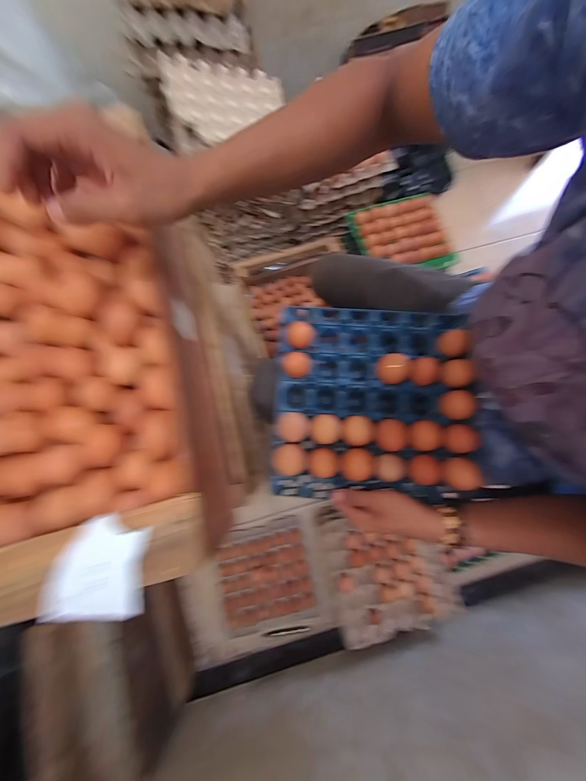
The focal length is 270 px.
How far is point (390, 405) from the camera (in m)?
0.373
